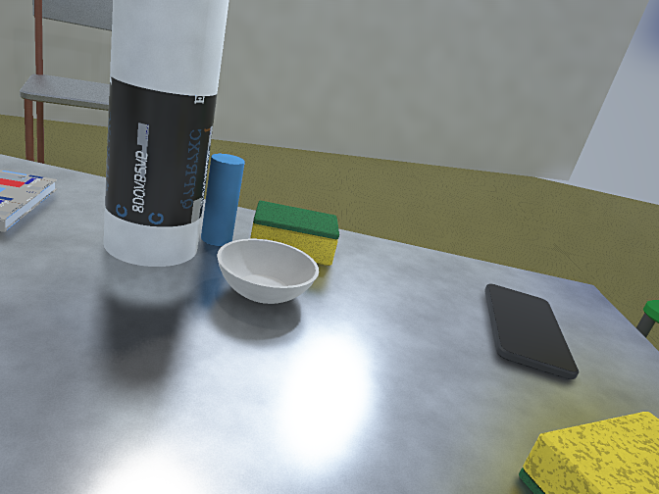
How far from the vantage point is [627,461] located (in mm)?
293

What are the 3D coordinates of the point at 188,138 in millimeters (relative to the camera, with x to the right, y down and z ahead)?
(-118, -90, 400)

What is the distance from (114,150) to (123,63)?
7.1cm

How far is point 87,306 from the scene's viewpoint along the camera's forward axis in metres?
0.361

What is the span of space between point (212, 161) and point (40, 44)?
2.006m

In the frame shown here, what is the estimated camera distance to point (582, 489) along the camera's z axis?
0.273 m

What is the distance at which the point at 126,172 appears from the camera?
15.73 inches

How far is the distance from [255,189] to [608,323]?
232.3cm

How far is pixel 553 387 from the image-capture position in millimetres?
410

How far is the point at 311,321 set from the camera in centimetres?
41.5

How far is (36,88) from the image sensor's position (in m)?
1.787

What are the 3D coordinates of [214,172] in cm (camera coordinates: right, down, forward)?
(-11.4, -7.3, 47.3)

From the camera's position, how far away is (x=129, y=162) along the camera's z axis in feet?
1.296

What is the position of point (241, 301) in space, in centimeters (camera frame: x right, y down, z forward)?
(-7.7, 4.7, 41.8)

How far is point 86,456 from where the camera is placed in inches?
9.78

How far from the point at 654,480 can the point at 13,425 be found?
1.162ft

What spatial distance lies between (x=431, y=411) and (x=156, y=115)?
30.5 cm

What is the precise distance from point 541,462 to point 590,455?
0.027m
